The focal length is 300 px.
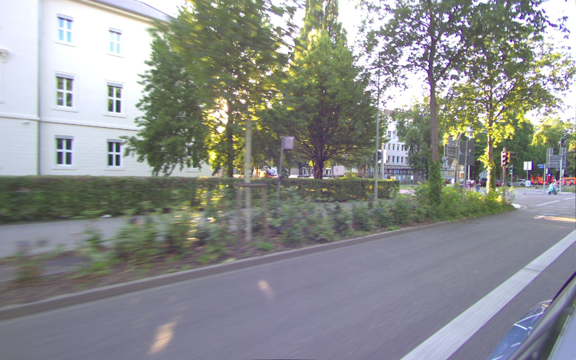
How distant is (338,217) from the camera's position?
9.17 meters

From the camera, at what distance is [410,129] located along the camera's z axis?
2359 inches

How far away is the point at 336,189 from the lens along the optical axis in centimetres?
1614

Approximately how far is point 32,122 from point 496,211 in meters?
26.8

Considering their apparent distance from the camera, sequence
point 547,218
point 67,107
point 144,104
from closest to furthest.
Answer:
1. point 547,218
2. point 144,104
3. point 67,107

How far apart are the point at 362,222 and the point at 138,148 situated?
11438mm

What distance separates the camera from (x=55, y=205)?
849 cm

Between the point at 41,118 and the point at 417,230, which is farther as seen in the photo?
the point at 41,118

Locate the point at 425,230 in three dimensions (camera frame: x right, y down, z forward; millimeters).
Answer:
(4087, 1510, 8589)

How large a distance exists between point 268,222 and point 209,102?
11.1 feet

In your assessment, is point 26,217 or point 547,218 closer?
point 26,217

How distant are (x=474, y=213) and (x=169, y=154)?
13.3 metres

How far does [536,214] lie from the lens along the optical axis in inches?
501

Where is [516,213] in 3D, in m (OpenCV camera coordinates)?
(10.31, 1.56, 13.23)

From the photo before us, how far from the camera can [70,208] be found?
868cm

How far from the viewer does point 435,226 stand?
373 inches

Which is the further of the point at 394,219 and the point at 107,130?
the point at 107,130

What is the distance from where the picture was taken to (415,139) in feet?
209

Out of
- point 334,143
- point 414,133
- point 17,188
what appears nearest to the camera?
point 17,188

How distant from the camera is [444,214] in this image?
10.5 m

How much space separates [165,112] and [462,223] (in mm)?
12648

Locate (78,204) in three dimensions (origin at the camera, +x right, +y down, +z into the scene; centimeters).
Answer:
(-613, 81, 886)

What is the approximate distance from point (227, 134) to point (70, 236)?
9.42 m
